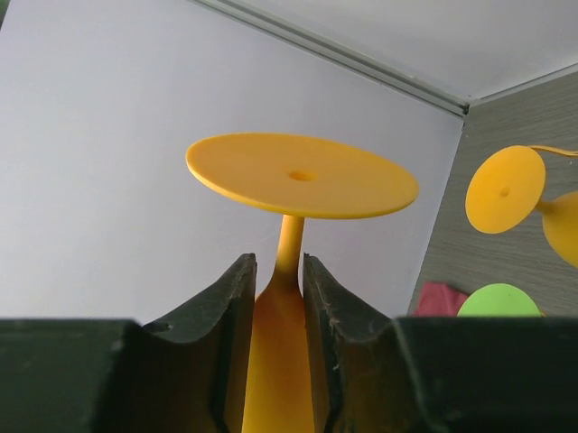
> i need the depth for point (x=13, y=232)
66.6 cm
> i need the depth for point (x=365, y=32)
67.8 cm
> What's the range from the camera to point (x=477, y=216)?
30.5 cm
> How far from the camera would you say point (x=459, y=244) is?
68.8 cm
> What's farther from the viewpoint: point (x=328, y=260) or point (x=526, y=125)?
point (x=328, y=260)
> What's the distance from my viewpoint to point (x=178, y=140)?
71.5 cm
